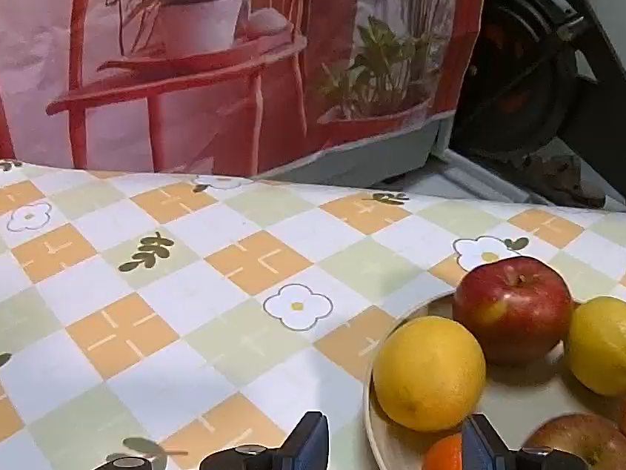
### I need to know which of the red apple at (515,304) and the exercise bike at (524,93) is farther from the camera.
the exercise bike

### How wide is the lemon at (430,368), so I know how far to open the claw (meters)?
0.054 meters

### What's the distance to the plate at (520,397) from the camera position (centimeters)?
31.3 centimeters

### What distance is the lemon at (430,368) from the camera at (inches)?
10.3 inches

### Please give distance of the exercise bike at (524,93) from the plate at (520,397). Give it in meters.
1.146 meters

